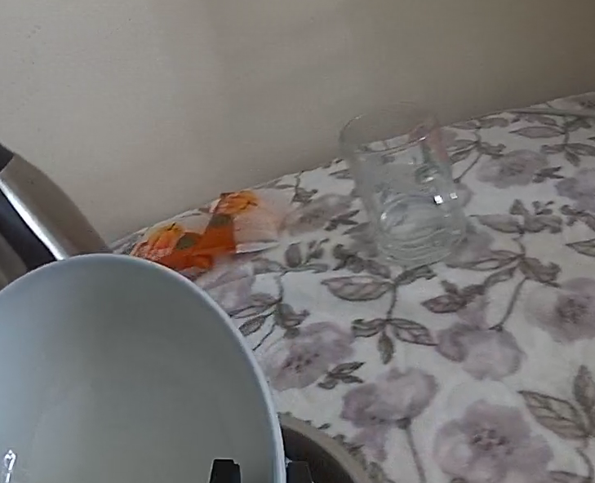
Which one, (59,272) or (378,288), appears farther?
(378,288)

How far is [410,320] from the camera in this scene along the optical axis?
1.223ft

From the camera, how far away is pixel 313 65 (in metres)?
0.57

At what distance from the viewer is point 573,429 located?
0.26 meters

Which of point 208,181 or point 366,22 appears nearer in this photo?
point 366,22

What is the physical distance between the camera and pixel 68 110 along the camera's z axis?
581 mm

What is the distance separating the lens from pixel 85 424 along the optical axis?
0.449 feet

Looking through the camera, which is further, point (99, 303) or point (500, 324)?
point (500, 324)

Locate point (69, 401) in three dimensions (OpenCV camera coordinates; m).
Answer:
(-0.071, 0.048, 0.139)

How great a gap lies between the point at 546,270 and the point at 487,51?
0.33 metres

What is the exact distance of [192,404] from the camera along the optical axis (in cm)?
12.7

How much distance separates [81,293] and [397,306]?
0.942 ft

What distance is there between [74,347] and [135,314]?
1.01 inches

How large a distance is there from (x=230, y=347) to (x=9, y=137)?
0.63m

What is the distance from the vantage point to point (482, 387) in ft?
1.00

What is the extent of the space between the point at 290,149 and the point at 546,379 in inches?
17.05

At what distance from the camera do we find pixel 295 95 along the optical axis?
0.59m

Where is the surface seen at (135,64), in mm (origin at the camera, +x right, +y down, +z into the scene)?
(-187, -220, 558)

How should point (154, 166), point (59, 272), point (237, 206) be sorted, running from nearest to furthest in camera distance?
point (59, 272), point (237, 206), point (154, 166)

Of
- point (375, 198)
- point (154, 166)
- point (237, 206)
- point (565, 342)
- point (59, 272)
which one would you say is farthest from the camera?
point (154, 166)

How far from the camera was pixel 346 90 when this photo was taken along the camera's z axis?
0.59 metres

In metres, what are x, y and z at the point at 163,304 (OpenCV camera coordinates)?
(-0.035, 0.016, 0.128)

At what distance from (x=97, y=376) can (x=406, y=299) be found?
28.4 centimetres
